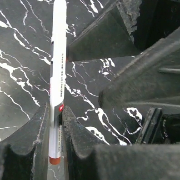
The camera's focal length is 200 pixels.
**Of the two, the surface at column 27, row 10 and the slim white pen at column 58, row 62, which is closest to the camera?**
The slim white pen at column 58, row 62 is closer.

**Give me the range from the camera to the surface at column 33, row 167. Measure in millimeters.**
About 61 millimeters.

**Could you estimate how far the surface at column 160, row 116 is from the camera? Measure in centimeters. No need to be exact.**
47 centimeters, roughly.

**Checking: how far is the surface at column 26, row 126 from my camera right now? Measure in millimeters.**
Depth: 98 millimeters.

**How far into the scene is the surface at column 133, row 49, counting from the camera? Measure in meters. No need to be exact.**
0.18 meters from the camera.

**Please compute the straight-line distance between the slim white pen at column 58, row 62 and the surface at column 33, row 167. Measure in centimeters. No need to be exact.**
~8 centimeters

